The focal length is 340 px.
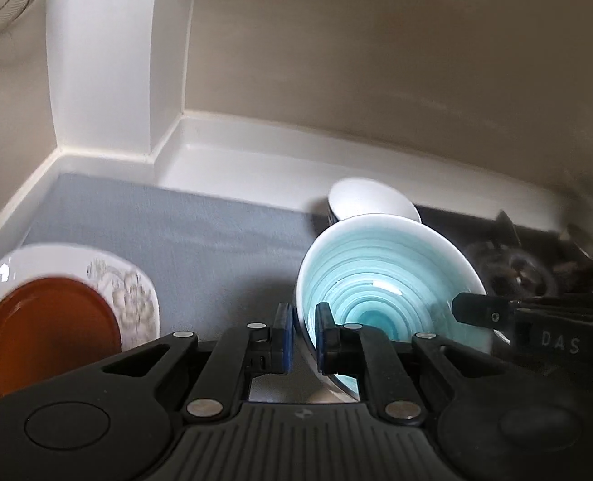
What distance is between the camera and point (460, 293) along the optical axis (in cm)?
18.2

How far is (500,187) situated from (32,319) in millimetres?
774

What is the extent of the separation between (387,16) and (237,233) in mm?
380

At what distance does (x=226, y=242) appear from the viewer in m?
0.382

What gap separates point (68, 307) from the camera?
257 millimetres

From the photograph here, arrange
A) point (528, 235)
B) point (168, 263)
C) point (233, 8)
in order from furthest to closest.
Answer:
point (528, 235), point (233, 8), point (168, 263)

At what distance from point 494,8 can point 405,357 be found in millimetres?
570

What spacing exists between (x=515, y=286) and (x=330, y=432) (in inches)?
16.73

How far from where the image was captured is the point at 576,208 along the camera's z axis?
63.8cm

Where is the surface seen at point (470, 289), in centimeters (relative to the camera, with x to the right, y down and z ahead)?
(10.6, 3.1, 18.4)

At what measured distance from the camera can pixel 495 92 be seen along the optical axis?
475 mm

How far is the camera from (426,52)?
0.438 meters

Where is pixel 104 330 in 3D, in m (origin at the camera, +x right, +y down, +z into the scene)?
(-0.168, 0.080, 0.252)

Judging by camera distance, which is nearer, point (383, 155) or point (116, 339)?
point (116, 339)

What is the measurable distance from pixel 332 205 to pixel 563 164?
608 mm

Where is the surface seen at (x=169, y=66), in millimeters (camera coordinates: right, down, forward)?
(-171, -229, 381)

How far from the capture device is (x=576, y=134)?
1.692ft

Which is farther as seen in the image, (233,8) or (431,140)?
(431,140)

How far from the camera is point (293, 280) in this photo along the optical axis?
14.31 inches

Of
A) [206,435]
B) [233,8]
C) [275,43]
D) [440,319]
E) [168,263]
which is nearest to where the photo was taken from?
[206,435]

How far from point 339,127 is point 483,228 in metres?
0.305

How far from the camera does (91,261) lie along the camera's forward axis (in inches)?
11.13

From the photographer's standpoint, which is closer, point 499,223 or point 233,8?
point 233,8
